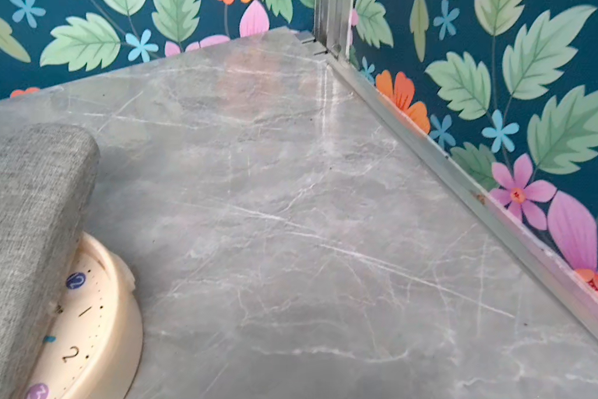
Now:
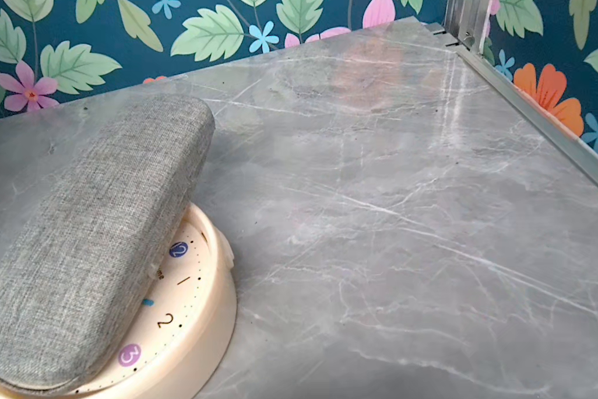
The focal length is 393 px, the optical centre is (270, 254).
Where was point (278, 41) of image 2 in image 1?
[157, 49]
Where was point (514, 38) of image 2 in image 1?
[372, 47]
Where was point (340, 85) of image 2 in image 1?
[223, 96]
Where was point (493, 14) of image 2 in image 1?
[354, 25]
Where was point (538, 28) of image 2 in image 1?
[389, 41]
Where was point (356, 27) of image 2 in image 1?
[234, 35]
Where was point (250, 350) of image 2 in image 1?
[161, 365]
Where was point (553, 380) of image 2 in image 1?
[410, 346]
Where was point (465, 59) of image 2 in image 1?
[333, 67]
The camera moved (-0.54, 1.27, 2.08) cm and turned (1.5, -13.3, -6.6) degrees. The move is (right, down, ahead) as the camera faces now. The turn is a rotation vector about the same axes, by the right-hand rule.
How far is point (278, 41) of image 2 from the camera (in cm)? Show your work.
Match in image 1: (157, 49)
Lens distortion: small, but non-square pixels can throw off triangulation
Estimated depth ≈ 43.5 cm
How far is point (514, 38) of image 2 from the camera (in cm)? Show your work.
Match in image 1: (372, 47)
Lens distortion: small, but non-square pixels can throw off triangulation
Estimated depth ≈ 36.5 cm
